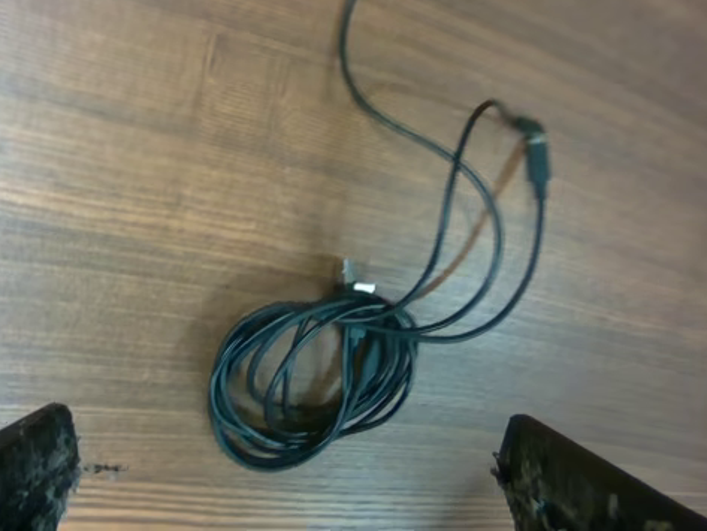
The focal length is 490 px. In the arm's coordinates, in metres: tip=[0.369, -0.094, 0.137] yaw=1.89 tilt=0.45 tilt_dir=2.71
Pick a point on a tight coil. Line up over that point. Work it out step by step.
Tight coil: at (310, 373)
Spot straight below the gripper: (196, 292)
Error right in the picture ≈ 0.061 m
Error up in the picture ≈ -0.048 m
Picture right, in the arm's axes = (cos(yaw), sin(yaw)) = (cos(1.89), sin(1.89)) = (-0.314, 0.949)
Picture up, in the arm's axes = (-sin(yaw), cos(yaw)) = (-0.949, -0.314)
Move = error right × picture right + error up × picture up = 0.061 × (-0.314, 0.949) + (-0.048) × (-0.949, -0.314) = (0.026, 0.073) m
Goal = tip + move = (0.369, -0.094) + (0.026, 0.073) = (0.395, -0.021) m
Distance to move = √(0.026² + 0.073²) = 0.077 m
Lined up to begin with (within 0.02 m)? 0.077 ≥ 0.02, so no
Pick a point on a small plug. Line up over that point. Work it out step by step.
Small plug: at (535, 150)
Spot straight below the gripper: (196, 292)
Error right in the picture ≈ 0.196 m
Error up in the picture ≈ 0.076 m
Picture right, in the arm's axes = (cos(yaw), sin(yaw)) = (cos(1.89), sin(1.89)) = (-0.314, 0.949)
Picture up, in the arm's axes = (-sin(yaw), cos(yaw)) = (-0.949, -0.314)
Move = error right × picture right + error up × picture up = 0.196 × (-0.314, 0.949) + 0.076 × (-0.949, -0.314) = (-0.134, 0.162) m
Goal = tip + move = (0.369, -0.094) + (-0.134, 0.162) = (0.235, 0.068) m
Distance to move = √((-0.134)² + 0.162²) = 0.210 m
Lined up to begin with (within 0.02 m)? 0.210 ≥ 0.02, so no
